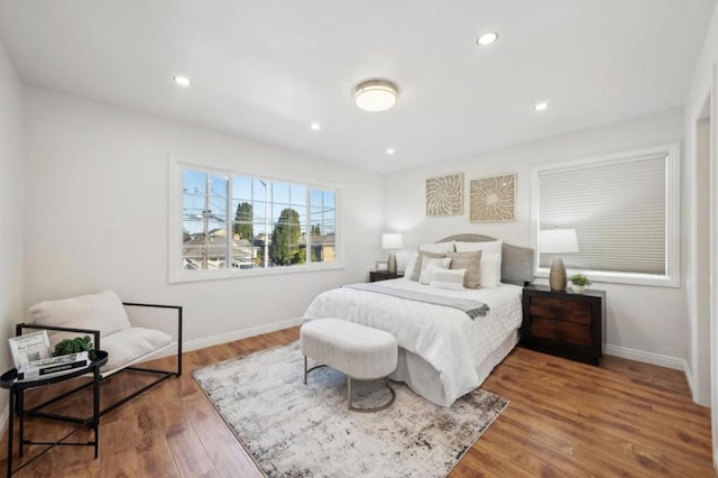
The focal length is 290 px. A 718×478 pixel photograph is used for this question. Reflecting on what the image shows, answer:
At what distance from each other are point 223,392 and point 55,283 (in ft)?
5.68

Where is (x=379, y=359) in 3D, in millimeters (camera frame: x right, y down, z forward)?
(149, 867, 2102)

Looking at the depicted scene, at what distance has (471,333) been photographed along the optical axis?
2326 mm

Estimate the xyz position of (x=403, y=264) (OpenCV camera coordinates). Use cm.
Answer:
(79, 45, 518)

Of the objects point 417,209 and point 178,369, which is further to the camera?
point 417,209

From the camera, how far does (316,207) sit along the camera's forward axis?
14.9 ft

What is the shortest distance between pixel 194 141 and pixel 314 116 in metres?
1.40

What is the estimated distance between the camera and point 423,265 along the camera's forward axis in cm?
383

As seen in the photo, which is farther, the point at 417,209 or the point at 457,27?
the point at 417,209

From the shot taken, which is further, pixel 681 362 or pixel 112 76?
pixel 681 362

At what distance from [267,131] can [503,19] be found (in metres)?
2.58

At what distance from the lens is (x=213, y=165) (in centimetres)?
337

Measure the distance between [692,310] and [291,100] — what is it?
3733 millimetres

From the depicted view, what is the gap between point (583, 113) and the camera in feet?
9.57

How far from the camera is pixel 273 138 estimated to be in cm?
365

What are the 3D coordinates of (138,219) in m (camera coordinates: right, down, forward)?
(-2.18, -0.19, 2.89)

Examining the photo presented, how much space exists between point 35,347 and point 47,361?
23 centimetres

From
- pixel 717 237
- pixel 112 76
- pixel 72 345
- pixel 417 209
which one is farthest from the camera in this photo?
pixel 417 209

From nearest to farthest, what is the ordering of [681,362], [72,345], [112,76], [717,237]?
1. [717,237]
2. [72,345]
3. [112,76]
4. [681,362]

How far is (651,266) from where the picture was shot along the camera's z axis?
2.98 metres

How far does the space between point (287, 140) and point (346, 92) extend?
1449mm

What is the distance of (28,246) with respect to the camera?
7.81 ft

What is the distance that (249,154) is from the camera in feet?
12.1
